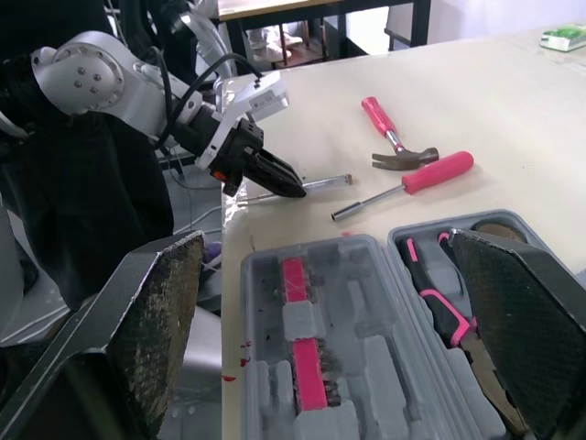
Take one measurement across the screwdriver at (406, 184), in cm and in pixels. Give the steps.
Physical span ≈ 16.4 cm
Endpoints: (331, 217), (473, 157)
Span in the image = √((473 - 331)² + (217 - 157)²) = 154 px
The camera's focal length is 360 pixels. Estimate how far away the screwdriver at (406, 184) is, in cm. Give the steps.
Depth = focal length × physical span / span in the image = 360 × 16.4 / 154 = 38.3 cm
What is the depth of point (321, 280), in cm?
29.7
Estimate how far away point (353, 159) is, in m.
0.43
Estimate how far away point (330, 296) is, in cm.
28.5
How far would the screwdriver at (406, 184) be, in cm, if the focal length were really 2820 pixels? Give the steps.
Depth = focal length × physical span / span in the image = 2820 × 16.4 / 154 = 300.3 cm
